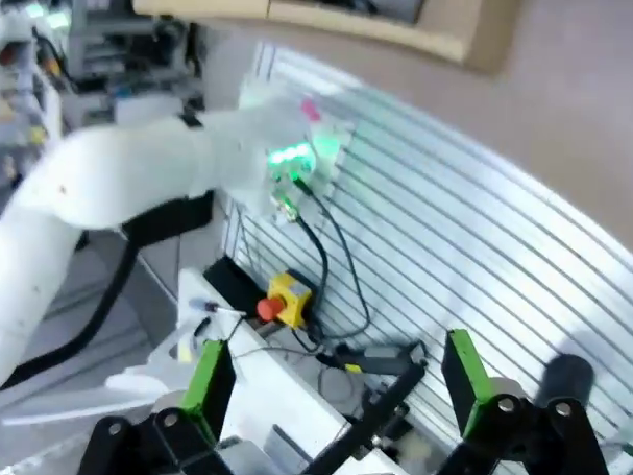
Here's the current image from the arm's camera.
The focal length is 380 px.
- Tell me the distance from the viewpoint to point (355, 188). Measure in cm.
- About 57.6 cm from the camera.
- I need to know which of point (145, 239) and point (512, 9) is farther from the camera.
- Point (145, 239), by depth.
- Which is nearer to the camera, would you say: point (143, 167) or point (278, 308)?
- Point (143, 167) sits closer.
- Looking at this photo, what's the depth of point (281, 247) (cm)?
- I'd say 73.3 cm.
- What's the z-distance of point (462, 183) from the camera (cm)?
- Somewhere near 45.8 cm.
